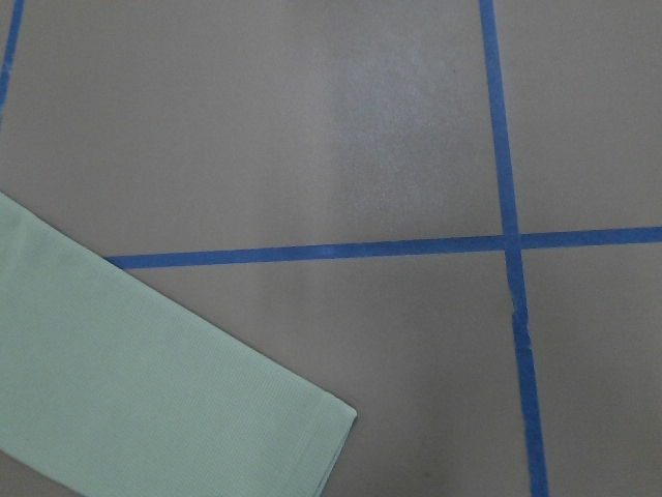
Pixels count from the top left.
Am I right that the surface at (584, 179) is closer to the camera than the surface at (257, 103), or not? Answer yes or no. yes
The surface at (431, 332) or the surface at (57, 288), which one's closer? surface at (431, 332)
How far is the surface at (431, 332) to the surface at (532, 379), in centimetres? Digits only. 6.5
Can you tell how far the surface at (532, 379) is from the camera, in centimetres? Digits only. 29.1
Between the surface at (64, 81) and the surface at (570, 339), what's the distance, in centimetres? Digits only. 42.8
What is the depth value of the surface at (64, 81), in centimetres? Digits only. 39.5
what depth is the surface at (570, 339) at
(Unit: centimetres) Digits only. 29.3
